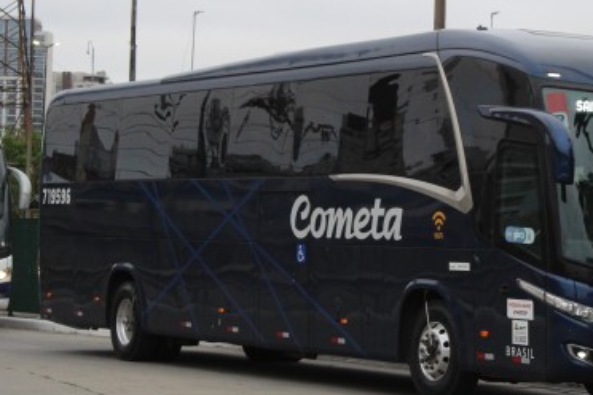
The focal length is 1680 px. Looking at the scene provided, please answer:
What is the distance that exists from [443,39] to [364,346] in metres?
3.50

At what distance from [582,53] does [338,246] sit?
12.6 feet

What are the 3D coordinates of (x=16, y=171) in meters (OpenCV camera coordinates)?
(-5.50, -0.52, 33.34)

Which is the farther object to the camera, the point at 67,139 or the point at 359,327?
the point at 67,139

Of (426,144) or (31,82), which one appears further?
(31,82)

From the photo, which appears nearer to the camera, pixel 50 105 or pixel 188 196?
pixel 188 196

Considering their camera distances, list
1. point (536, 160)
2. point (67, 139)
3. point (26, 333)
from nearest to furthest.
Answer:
1. point (536, 160)
2. point (67, 139)
3. point (26, 333)

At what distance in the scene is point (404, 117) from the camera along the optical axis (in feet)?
57.5

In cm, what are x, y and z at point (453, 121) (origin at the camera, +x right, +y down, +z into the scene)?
(156, -75, 1670)

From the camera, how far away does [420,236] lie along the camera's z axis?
56.7 feet

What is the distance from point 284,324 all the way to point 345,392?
148 centimetres

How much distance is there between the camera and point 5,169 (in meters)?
32.7

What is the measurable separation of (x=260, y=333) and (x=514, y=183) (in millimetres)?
5160

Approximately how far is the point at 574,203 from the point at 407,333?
2872 millimetres

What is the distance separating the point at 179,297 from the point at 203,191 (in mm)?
1477

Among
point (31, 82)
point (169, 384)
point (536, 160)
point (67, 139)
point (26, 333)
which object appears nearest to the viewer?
point (536, 160)

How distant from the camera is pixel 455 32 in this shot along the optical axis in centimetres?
1702

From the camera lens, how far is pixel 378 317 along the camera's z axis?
1792 centimetres

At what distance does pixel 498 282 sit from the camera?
16.2 m

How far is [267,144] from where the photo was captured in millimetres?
20103

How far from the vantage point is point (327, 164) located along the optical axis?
18861 mm

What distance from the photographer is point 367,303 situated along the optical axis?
1813cm

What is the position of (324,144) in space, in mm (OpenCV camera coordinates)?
(313, -600, 18927)
